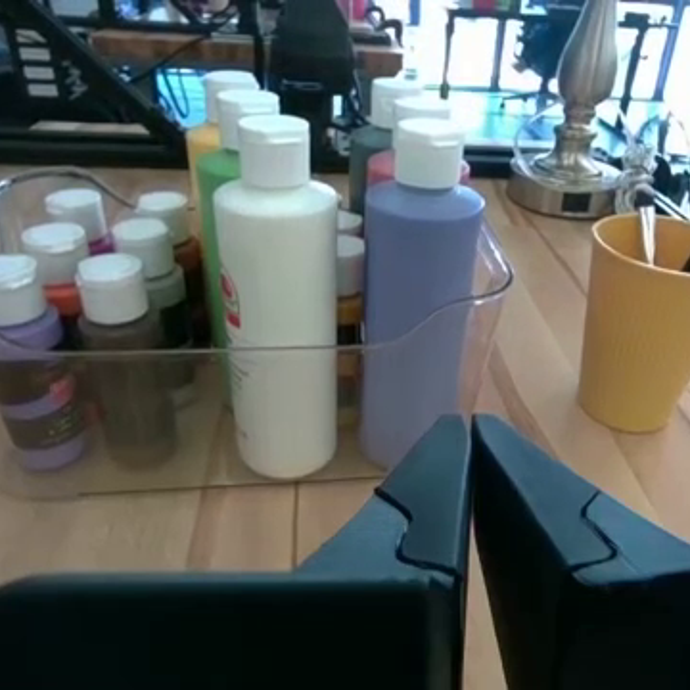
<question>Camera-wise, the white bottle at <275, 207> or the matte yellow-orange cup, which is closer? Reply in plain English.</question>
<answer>The white bottle is the nearer one.</answer>
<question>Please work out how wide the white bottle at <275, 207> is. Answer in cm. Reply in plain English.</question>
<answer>My estimate is 4.4 centimetres.</answer>
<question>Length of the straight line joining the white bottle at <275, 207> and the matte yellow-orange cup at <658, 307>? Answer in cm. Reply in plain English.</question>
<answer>Around 18.7 centimetres, point to point.</answer>
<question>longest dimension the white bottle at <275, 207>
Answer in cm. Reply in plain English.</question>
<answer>Around 16.2 centimetres, longest side.</answer>
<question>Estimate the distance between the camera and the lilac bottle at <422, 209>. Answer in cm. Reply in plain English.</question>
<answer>I'd estimate 24.3 centimetres.</answer>
